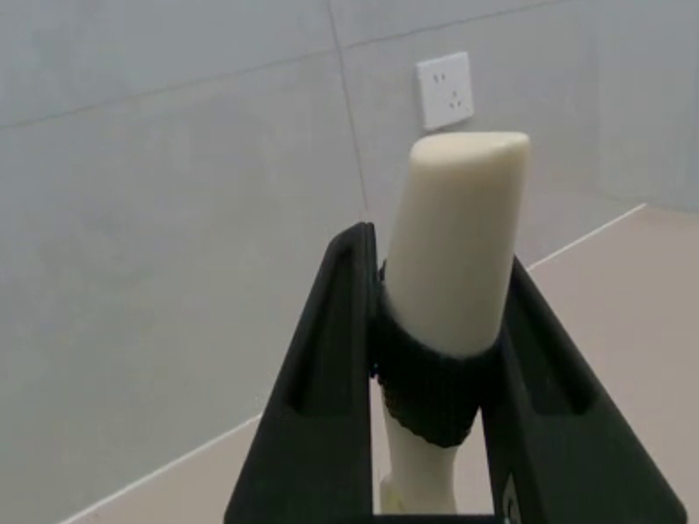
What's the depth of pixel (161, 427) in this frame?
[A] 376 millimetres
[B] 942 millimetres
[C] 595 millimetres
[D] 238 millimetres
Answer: [C]
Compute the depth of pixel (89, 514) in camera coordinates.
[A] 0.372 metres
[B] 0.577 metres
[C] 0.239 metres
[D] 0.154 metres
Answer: [B]
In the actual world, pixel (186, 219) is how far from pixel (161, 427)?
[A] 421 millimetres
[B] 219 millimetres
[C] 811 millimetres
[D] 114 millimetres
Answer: [B]
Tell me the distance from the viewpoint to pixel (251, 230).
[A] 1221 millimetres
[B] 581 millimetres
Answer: [B]
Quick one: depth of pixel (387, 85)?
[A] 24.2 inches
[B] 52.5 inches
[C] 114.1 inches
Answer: [A]
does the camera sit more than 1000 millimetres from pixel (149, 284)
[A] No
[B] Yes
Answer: [A]
